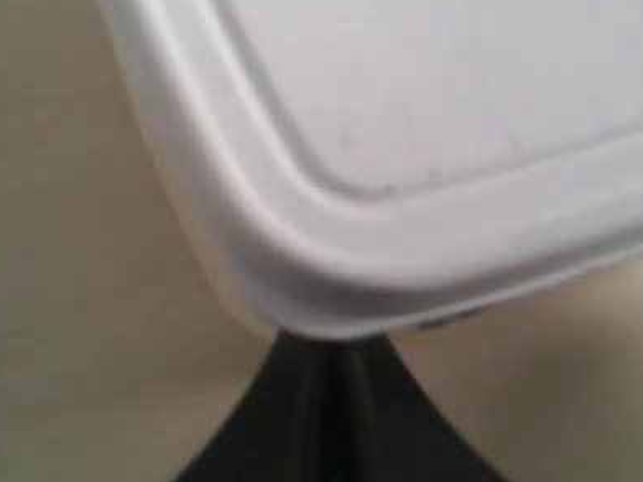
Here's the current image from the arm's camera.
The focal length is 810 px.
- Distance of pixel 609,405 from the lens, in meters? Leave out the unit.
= 0.167
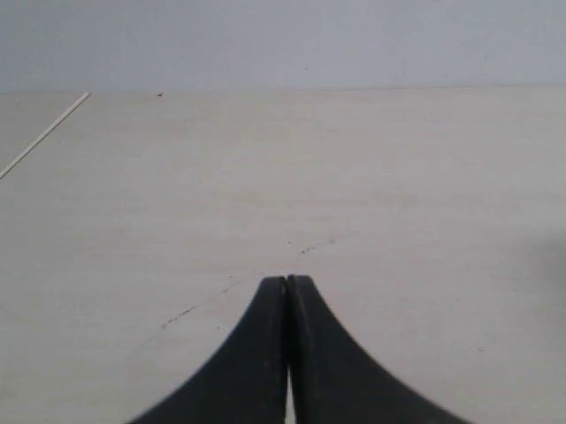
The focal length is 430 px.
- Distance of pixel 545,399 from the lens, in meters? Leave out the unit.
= 0.262
